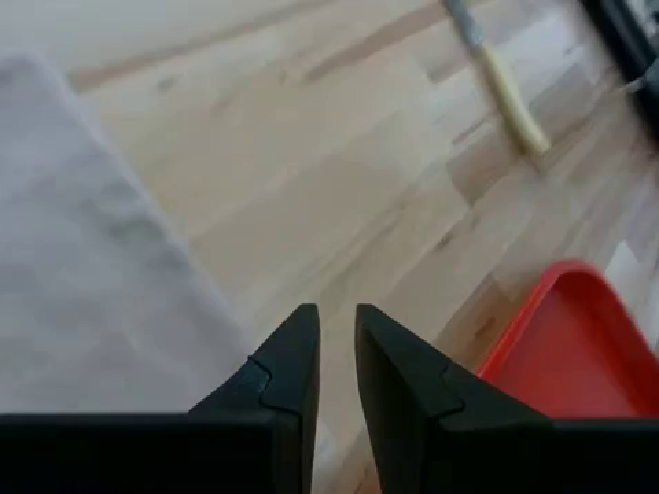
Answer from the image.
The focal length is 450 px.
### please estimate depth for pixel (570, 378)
The depth is 350 millimetres.

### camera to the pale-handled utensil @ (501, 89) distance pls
Somewhere near 396 millimetres.

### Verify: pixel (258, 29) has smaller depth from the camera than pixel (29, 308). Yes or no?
no

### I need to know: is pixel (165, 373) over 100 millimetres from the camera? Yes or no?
yes

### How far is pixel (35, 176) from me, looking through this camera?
Its depth is about 187 millimetres.

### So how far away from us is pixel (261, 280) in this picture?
It's 234 millimetres away.

